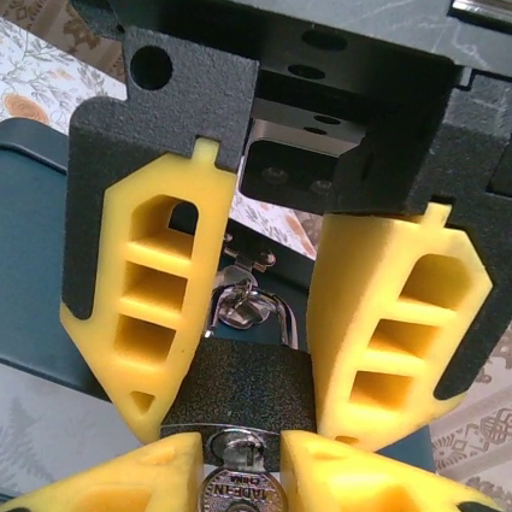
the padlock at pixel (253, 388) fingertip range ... 1.3 centimetres
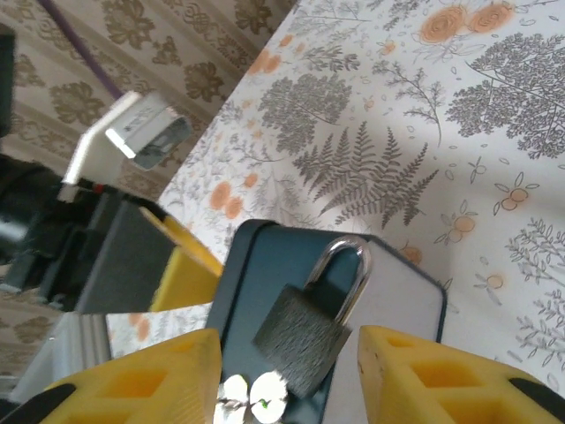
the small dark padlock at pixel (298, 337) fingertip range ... 3.3 centimetres
